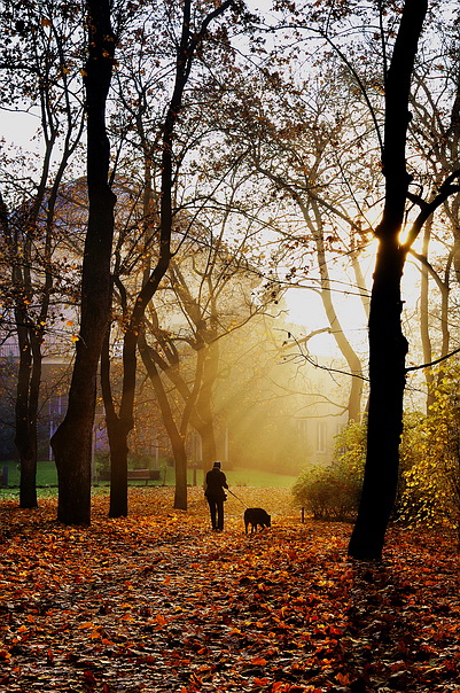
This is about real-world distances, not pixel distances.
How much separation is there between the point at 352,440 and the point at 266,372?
20666 millimetres

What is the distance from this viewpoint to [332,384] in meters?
64.5

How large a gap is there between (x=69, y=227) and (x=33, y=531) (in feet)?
44.8

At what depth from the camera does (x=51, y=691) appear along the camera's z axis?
549 centimetres

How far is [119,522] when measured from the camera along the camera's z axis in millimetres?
17250

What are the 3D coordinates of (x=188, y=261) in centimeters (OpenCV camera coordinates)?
(-164, -339, 3031)

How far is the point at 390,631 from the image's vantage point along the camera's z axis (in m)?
7.06

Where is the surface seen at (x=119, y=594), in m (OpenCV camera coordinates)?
(-1.28, 2.89, 8.88)

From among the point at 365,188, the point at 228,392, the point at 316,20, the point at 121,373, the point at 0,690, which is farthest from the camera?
the point at 228,392

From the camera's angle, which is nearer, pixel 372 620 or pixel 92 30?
pixel 372 620

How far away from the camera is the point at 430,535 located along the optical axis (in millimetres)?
16812

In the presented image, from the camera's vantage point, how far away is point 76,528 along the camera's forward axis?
48.9 ft

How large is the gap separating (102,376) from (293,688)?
14320mm

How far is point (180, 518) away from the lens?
20.8 metres

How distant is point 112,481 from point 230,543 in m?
6.45

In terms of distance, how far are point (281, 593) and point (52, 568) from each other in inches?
132

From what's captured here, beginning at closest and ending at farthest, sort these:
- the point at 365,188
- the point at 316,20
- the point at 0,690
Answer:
the point at 0,690 → the point at 316,20 → the point at 365,188

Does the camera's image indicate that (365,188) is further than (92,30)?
Yes

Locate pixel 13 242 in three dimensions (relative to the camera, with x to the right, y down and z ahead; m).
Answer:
(-5.84, -2.79, 20.58)

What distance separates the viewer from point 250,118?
2019 centimetres

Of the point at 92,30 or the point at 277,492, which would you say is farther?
the point at 277,492

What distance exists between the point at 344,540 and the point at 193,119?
1031 cm

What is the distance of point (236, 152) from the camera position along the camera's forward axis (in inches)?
875
